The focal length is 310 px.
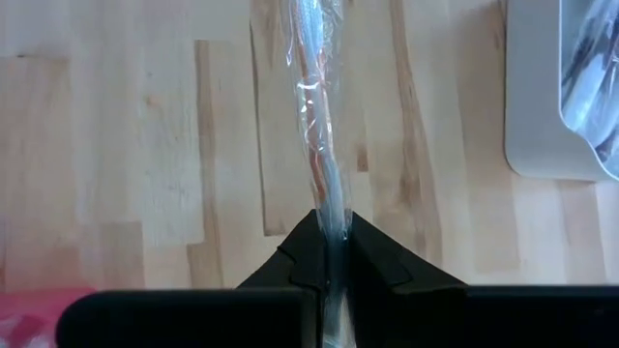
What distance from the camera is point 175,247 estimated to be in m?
0.230

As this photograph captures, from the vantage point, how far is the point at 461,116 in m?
0.272

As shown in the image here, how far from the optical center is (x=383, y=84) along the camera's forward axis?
0.862 feet

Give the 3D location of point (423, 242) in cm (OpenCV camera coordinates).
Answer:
(9.5, 5.8, 25.9)

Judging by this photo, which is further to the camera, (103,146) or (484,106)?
(484,106)

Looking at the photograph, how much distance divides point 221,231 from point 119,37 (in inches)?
6.46

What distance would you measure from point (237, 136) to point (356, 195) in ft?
0.342

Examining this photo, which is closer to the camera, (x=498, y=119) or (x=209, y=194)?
(x=209, y=194)

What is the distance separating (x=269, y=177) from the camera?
0.799ft

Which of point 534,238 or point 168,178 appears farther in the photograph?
point 534,238

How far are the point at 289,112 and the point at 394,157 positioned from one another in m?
0.093

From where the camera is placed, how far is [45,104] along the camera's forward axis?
222mm

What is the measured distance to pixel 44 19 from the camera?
226 millimetres

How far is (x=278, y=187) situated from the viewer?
0.244 meters

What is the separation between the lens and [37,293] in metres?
0.213

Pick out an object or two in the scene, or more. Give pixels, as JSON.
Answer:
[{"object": "wrapped toothbrush", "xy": [317, 145]}]

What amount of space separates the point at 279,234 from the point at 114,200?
122 millimetres

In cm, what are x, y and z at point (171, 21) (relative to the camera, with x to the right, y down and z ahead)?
(-10.4, -11.5, 23.9)
